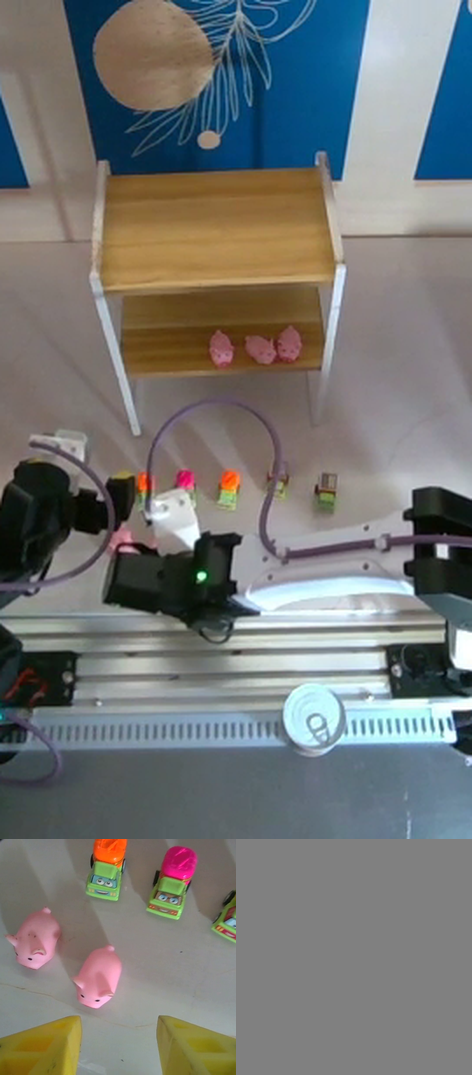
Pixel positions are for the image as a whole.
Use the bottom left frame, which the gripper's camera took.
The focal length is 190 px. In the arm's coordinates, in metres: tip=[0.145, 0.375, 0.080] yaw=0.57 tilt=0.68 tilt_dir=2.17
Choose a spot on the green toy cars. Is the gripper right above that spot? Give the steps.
Green toy cars: at (104, 868)
Spot straight below the gripper: (121, 1015)
Gap right in the picture: about -0.013 m
Gap up in the picture: about 0.113 m
Picture right, in the arm's axes = (cos(yaw), sin(yaw)) = (cos(0.57), sin(0.57)) = (0.842, 0.540)
Picture up, in the arm's axes = (-sin(yaw), cos(yaw)) = (-0.540, 0.842)
Move = gap right * picture right + gap up * picture up = -0.013 * (0.842, 0.540) + 0.113 * (-0.540, 0.842) = (-0.072, 0.088) m
Target = tip + move = (0.145, 0.375) + (-0.072, 0.088) = (0.073, 0.463) m
Distance to move = sqrt((-0.072)^2 + 0.088^2) = 0.114 m
Lined up (within 0.02 m)? 0.114 >= 0.02, so no
